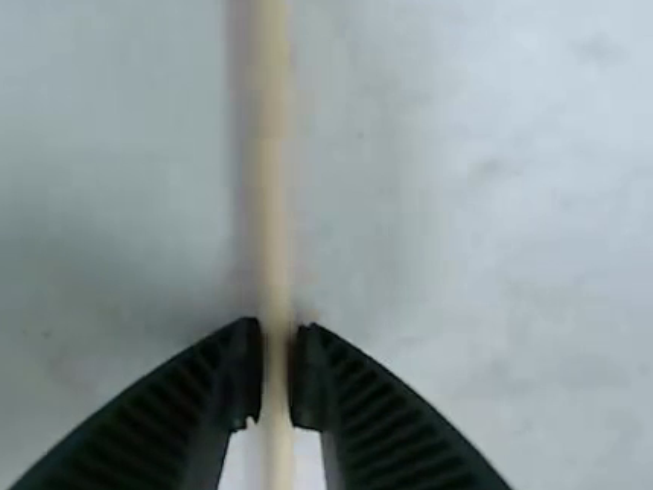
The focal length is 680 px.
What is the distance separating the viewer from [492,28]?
0.119 m

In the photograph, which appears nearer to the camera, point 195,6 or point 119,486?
point 119,486

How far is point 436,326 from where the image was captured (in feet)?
0.408

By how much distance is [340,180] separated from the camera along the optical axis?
4.67 inches

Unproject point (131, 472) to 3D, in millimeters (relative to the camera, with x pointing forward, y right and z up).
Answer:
(91, -26, -30)

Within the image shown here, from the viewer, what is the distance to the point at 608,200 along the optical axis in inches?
4.98

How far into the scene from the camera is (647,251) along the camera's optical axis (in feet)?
0.423

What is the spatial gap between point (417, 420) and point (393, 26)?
65 mm

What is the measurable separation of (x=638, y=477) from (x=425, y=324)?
5.3 cm

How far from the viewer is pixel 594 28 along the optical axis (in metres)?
0.122

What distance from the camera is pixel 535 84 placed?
12.2 centimetres

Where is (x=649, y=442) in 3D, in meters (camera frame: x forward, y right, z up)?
(0.134, 0.062, -0.038)

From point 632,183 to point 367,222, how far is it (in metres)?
0.049

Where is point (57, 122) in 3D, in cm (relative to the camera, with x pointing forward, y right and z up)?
(11.0, -4.4, 2.0)

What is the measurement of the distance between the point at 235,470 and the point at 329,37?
7.8 cm

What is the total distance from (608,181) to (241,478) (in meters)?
0.085

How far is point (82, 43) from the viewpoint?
109 millimetres

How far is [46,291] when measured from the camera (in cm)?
11.3

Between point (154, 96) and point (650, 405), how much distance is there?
4.23 inches

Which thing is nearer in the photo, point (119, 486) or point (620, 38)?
point (119, 486)
